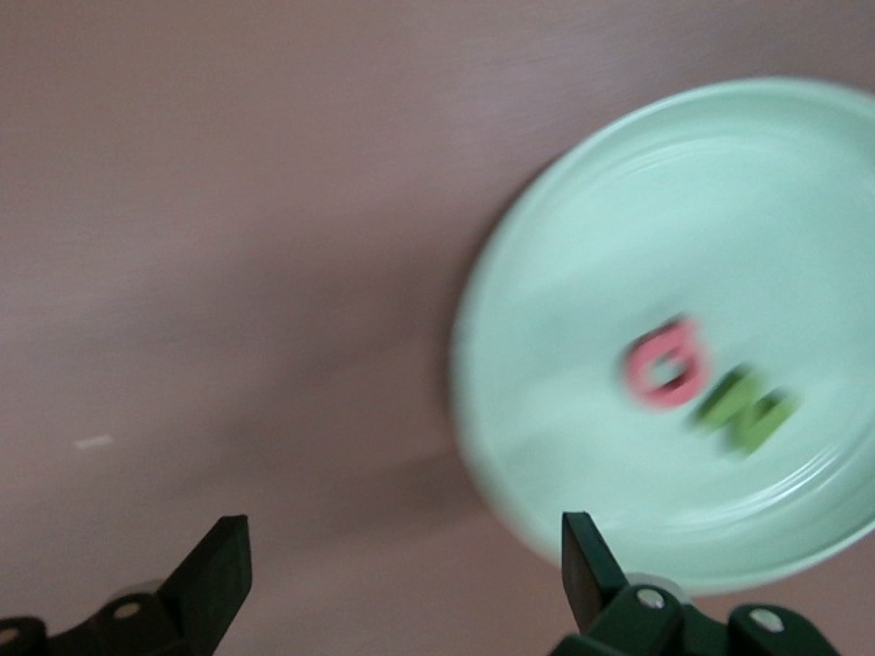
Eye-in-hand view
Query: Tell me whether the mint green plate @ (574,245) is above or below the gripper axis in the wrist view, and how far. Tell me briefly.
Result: A correction of 87mm up.
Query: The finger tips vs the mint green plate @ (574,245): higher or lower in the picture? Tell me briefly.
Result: The finger tips are lower in the picture.
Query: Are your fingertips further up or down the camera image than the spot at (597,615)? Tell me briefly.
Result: In the camera image, the fingertips appear further up.
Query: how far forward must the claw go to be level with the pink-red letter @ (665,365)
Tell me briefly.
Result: About 54mm.
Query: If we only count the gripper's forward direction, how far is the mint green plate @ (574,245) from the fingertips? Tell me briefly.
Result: About 48mm, forward only.
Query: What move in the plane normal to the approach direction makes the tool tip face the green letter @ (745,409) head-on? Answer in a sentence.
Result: Shift it 136mm to the right and 21mm up.
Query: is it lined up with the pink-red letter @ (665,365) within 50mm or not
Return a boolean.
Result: False
